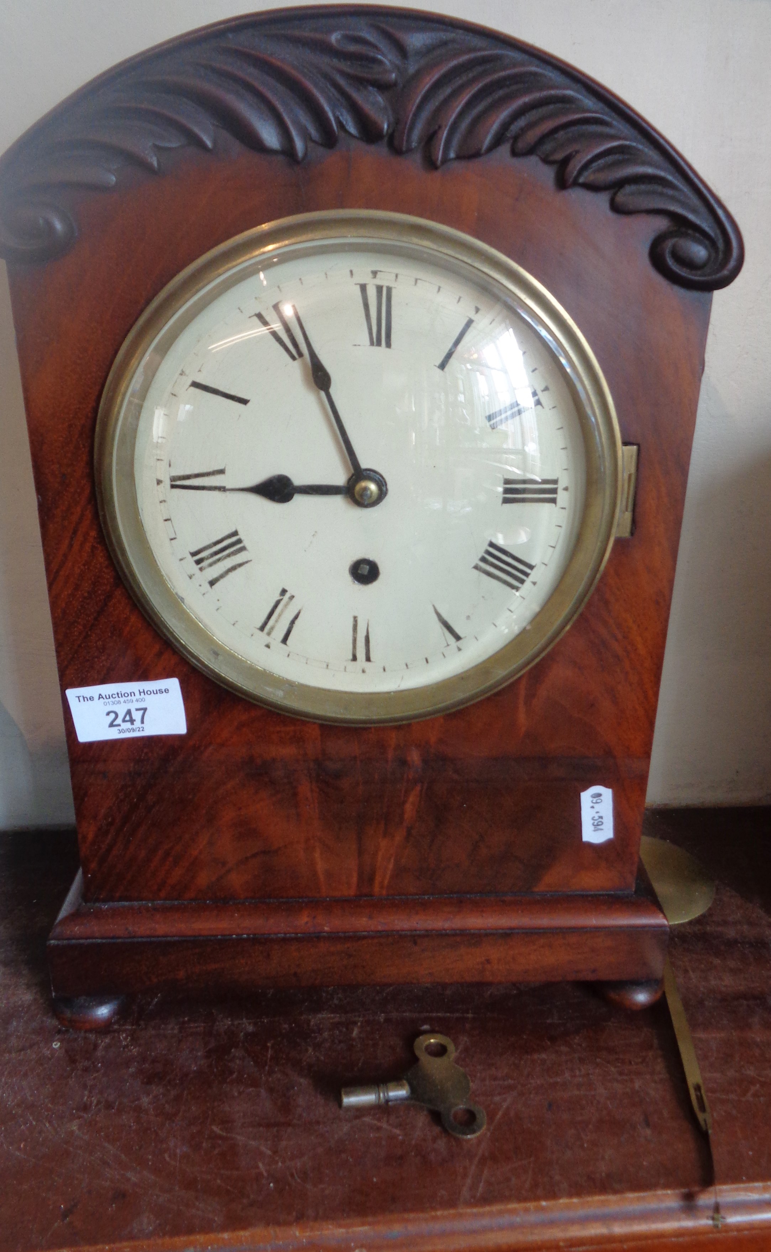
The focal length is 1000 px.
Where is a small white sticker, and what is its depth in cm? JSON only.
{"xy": [128, 710], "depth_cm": 41.4}
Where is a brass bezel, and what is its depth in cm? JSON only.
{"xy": [128, 506], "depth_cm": 38.7}
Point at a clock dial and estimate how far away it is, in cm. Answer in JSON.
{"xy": [362, 470], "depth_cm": 38.6}
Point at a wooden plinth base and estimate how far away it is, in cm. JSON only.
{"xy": [343, 946], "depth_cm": 43.8}
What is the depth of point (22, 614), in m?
0.576
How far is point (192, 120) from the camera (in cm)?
35.9
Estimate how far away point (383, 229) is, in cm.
36.5
